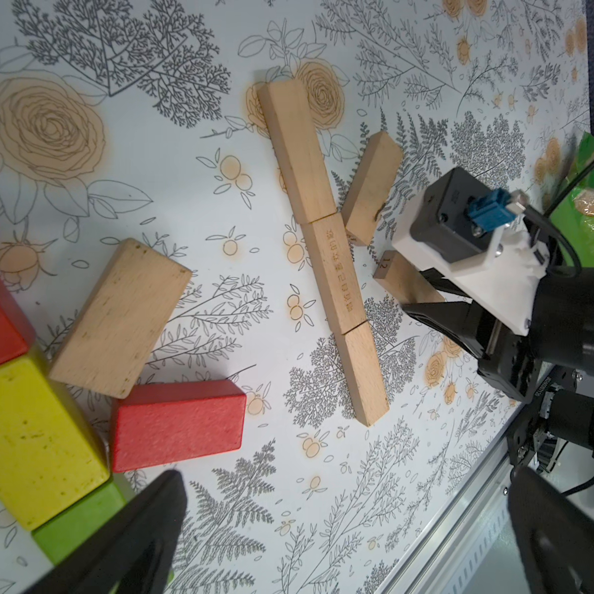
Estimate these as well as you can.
sideways offset of the held bar at pixel (397, 276) from fingertips ... 4 centimeters to the right
the slanted bar at pixel (374, 188) horizontal side vs hand ... right
the slanted bar at pixel (374, 188) z distance from camera ... 24 centimeters
the held bar at pixel (397, 276) offset from the gripper tips along pointing direction ... 18 centimeters
